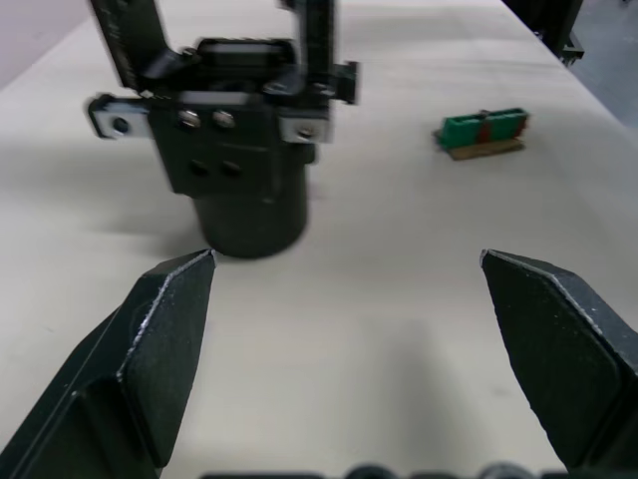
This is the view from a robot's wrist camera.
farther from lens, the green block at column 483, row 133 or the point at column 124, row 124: the green block at column 483, row 133
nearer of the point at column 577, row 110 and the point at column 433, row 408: the point at column 433, row 408
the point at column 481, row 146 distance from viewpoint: 20.1 cm
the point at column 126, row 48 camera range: 11.2 cm
